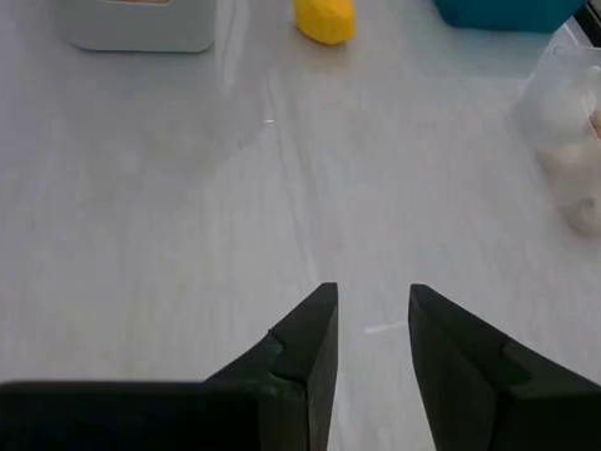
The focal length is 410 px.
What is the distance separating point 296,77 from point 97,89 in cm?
17.5

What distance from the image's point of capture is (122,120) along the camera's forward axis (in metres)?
0.347

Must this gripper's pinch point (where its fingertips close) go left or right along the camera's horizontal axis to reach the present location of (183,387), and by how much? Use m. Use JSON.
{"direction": "left", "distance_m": 0.031}

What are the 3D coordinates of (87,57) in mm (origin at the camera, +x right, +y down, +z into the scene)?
(-186, -148, 373)

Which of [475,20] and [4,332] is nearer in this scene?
[4,332]

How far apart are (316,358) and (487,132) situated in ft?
1.342

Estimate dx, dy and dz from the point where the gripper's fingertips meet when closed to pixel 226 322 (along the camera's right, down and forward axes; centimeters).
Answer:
(-7.1, 4.7, 17.5)

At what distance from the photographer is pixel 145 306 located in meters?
0.281

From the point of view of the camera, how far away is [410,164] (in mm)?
370

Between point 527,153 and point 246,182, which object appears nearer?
point 246,182

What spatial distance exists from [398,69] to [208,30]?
0.646 feet

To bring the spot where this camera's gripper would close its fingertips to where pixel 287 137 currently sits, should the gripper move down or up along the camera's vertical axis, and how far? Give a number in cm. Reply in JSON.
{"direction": "up", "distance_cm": 9.8}

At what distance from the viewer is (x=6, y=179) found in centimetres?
31.0

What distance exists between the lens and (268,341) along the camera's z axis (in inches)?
2.82

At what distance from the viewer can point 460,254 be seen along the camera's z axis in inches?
13.11

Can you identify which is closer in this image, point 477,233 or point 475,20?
point 477,233

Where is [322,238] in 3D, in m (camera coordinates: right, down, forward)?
(0.018, 0.010, 0.322)

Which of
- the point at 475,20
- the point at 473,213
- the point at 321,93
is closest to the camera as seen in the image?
the point at 473,213

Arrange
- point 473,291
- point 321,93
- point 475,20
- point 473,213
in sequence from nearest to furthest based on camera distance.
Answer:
point 473,291
point 473,213
point 321,93
point 475,20

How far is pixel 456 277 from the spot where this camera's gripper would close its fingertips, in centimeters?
24.1

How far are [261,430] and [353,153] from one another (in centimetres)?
34.5

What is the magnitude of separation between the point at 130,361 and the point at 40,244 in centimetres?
10.4

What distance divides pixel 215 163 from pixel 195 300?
0.116 meters

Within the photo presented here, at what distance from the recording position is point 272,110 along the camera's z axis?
37.7 centimetres

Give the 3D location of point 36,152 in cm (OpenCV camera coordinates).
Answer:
(-19.8, -5.5, 32.3)

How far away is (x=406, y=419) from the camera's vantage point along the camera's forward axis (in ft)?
0.877

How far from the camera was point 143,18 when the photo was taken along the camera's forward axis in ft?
1.134
